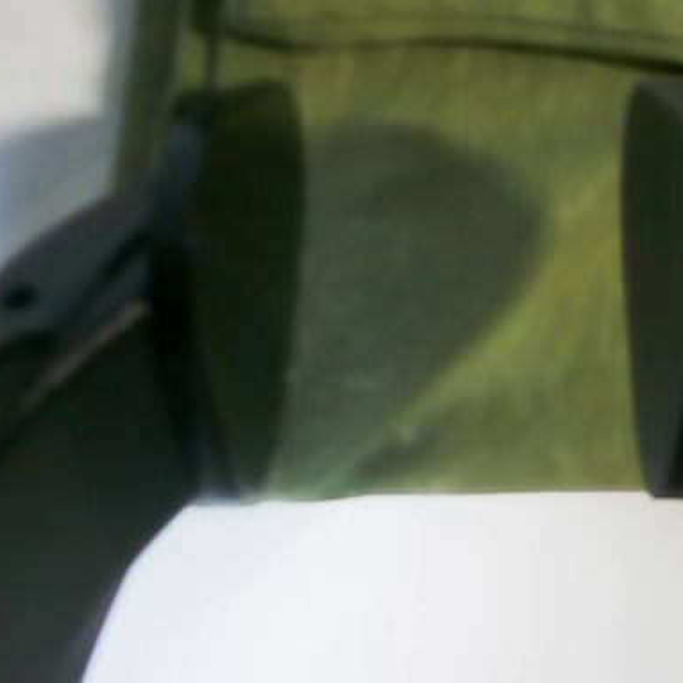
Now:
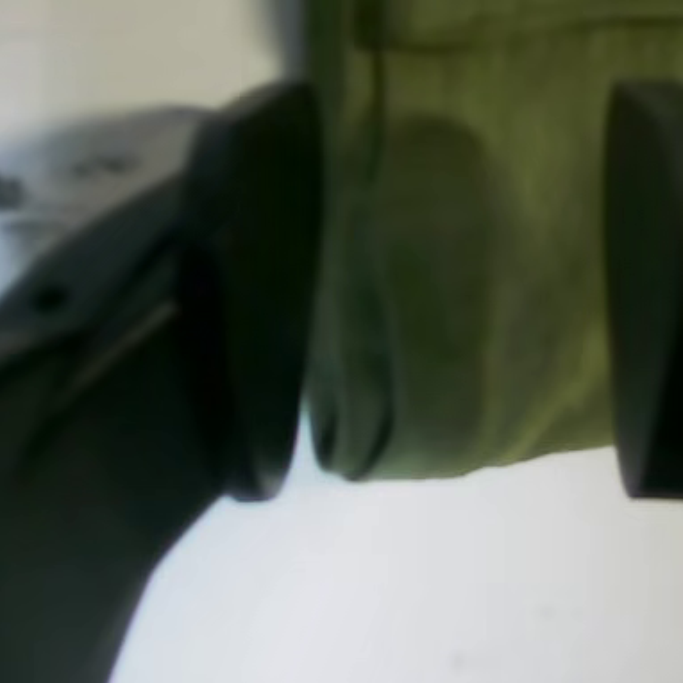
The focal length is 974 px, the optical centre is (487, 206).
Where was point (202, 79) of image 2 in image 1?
hidden
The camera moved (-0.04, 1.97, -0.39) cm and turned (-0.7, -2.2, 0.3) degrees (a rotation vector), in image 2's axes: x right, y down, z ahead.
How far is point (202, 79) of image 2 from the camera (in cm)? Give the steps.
Same point in image 1: hidden, so can't triangulate
Depth by eye ≈ 11.5 cm
